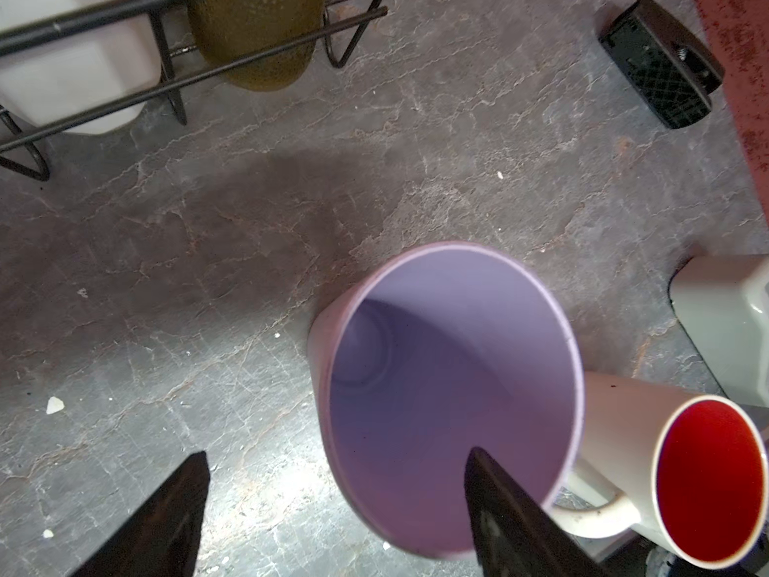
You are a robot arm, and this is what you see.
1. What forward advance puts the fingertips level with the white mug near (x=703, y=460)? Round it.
Counting only the direction the gripper points, the white mug near (x=703, y=460) is ahead of the jaw tips by 7 centimetres.
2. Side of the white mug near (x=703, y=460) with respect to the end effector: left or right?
Relative to the gripper, the white mug near (x=703, y=460) is on the right.
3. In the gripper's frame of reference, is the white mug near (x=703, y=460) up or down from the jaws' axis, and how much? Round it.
In gripper coordinates, the vertical correction needed to align with the white mug near (x=703, y=460) is 9 centimetres down.
